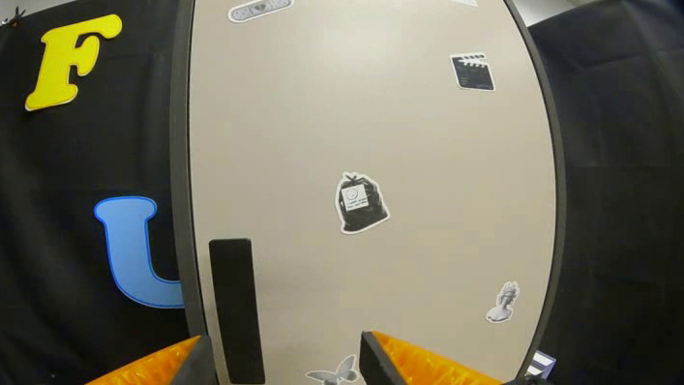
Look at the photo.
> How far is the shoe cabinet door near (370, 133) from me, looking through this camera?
That's 25 centimetres.
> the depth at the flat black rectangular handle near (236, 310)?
The camera is 23 centimetres from the flat black rectangular handle near (236, 310).
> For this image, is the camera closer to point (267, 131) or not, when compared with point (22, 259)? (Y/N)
Y
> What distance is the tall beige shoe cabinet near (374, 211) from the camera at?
I'd say 25 centimetres.
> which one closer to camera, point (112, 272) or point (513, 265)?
Point (513, 265) is closer.
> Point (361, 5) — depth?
Approximately 26 centimetres.
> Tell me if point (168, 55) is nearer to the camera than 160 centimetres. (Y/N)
Y
